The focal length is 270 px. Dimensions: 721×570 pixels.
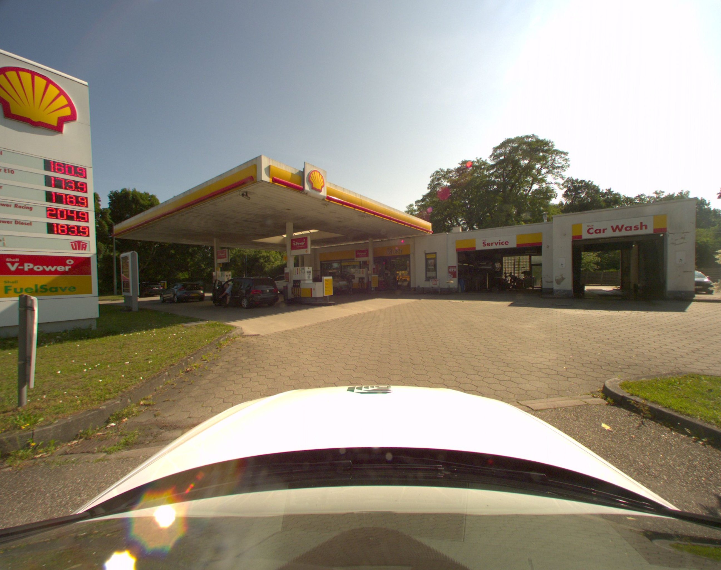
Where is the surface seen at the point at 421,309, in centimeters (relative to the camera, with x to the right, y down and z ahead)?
(242, 112, 1164)

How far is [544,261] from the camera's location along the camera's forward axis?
1711cm

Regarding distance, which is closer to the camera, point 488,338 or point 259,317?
point 488,338

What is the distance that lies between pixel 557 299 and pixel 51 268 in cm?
1877

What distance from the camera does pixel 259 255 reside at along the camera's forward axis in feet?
116

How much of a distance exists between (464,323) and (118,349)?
8.74 m

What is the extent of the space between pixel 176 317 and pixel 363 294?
512 inches

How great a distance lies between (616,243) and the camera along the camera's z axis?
1530 cm

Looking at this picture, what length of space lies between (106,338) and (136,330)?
1221 millimetres

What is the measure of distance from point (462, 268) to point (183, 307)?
65.0ft

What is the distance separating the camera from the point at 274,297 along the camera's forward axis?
1417 centimetres

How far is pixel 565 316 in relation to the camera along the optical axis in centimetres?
885

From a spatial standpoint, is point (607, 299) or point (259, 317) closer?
point (259, 317)

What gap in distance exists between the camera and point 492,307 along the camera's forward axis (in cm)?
1159

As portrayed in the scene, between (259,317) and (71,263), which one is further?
(259,317)

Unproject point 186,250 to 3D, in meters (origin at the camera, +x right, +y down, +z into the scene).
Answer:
(-23.15, -4.19, 34.95)

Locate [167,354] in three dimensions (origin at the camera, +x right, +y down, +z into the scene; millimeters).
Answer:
(-3900, 1380, 5318)

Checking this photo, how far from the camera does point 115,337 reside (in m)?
6.84

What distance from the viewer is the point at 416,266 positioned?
861 inches

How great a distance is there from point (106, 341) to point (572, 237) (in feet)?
64.2

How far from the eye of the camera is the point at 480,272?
2255cm

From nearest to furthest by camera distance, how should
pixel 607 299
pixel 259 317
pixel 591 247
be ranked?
pixel 259 317 < pixel 607 299 < pixel 591 247

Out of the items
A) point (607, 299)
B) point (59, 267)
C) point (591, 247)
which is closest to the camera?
point (59, 267)
